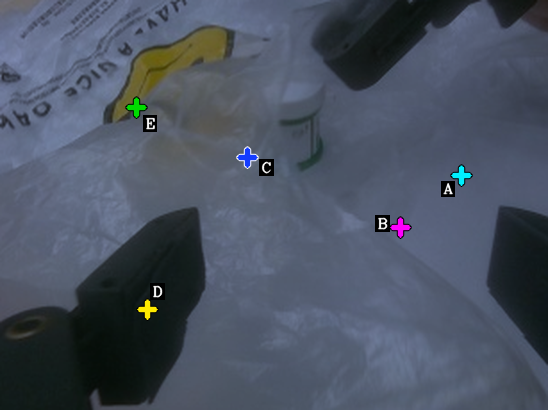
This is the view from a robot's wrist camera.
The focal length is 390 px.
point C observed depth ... 8.8 inches
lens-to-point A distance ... 8.9 inches
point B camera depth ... 8.2 inches
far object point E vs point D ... point E
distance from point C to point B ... 3.7 inches
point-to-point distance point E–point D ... 8.2 inches
